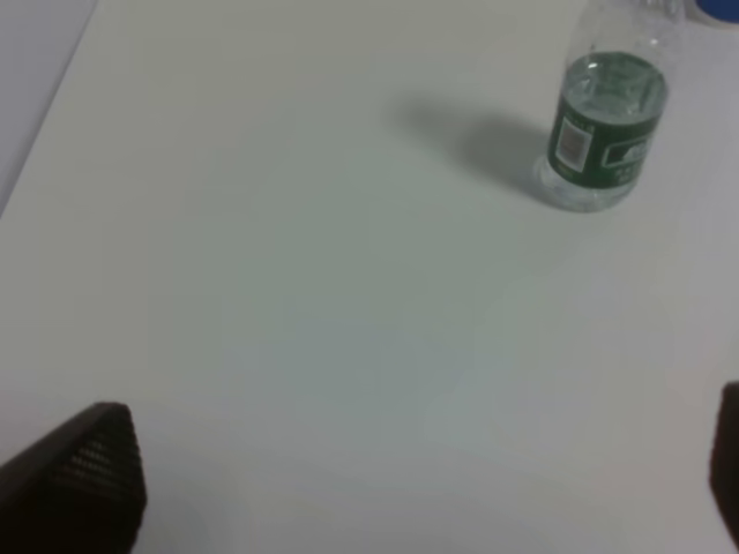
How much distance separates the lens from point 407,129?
49.7cm

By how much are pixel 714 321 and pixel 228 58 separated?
1.308ft

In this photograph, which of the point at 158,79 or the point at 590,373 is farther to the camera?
the point at 158,79

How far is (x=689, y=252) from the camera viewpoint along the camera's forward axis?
0.415 m

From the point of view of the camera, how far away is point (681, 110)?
498mm

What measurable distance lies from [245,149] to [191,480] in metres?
0.241

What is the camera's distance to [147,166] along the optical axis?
0.484 metres

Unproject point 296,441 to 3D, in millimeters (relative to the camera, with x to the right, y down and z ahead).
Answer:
(-36, 84, 349)

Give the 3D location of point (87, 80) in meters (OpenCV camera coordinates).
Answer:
(-0.217, -0.149, 0.548)

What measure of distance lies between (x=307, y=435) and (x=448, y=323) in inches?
3.93

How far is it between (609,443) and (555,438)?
0.025 m

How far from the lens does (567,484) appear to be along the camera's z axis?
0.329 metres

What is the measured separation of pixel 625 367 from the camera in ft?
1.206

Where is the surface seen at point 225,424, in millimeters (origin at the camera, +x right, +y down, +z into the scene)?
(-72, 77, 357)

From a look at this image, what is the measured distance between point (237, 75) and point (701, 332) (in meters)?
0.374

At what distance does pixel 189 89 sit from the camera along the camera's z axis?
53.7cm

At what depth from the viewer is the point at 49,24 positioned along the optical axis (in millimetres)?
538

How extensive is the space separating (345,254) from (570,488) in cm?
18.3

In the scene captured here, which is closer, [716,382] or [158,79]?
[716,382]

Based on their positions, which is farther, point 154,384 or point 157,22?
point 157,22

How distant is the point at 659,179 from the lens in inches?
17.89
